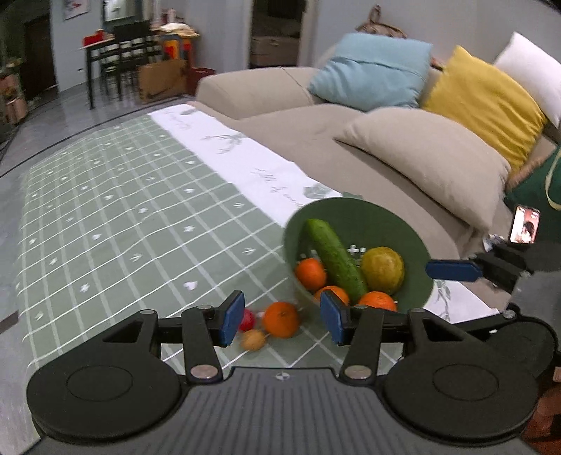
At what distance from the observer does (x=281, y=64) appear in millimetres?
2984

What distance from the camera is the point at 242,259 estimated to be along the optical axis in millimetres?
371

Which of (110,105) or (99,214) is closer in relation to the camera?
(99,214)

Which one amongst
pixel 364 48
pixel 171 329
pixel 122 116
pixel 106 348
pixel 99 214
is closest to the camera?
pixel 106 348

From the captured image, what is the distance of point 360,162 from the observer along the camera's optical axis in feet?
1.937

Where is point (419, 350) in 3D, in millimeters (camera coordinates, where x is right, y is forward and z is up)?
(40, 64, -34)

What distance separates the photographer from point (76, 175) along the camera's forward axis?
486 mm

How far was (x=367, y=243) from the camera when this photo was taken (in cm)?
38.5

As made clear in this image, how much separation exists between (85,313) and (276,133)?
60.4 cm

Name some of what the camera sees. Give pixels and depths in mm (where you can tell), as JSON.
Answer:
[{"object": "small brown fruit", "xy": [253, 340], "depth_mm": 269}, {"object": "white runner", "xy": [246, 161], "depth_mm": 557}, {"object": "green checked tablecloth", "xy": [122, 228], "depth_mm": 389}, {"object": "beige sofa", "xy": [286, 133], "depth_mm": 674}, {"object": "phone", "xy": [524, 224]}, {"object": "red fruit", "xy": [248, 319]}]

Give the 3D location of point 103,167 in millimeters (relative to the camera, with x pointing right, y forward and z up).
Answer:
(-433, 514, 162)

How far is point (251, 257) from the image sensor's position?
1.230 feet

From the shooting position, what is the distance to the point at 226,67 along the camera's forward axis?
201.4 centimetres

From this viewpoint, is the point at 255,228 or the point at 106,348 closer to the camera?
the point at 106,348

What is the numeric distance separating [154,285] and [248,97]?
72.3cm

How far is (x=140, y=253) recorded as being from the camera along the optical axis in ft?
1.168

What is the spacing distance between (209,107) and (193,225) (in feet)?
1.990

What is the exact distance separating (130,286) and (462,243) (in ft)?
2.042
